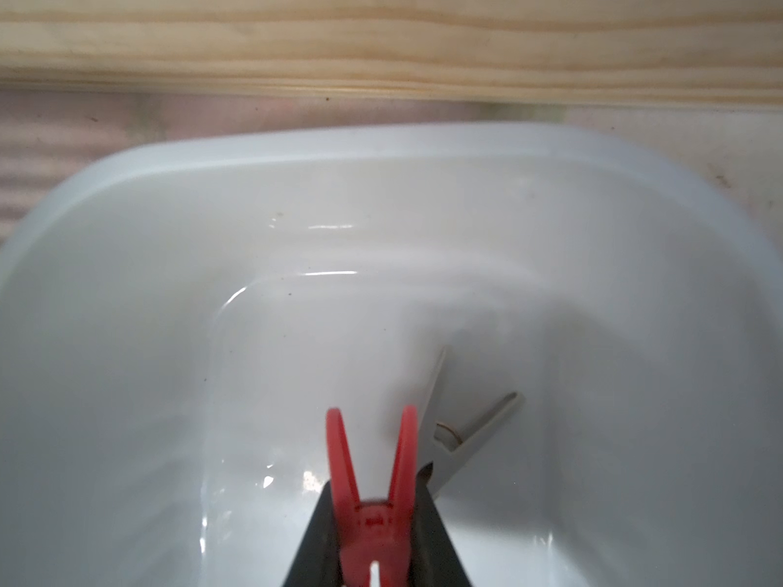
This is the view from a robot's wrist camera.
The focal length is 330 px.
To get the white tray at column 95, row 254 more centred, should the arm rotate the camera a bit left? Answer: yes
The white tray at column 95, row 254 would linger in the frame longest under a pan in which direction, left or right? Answer: left
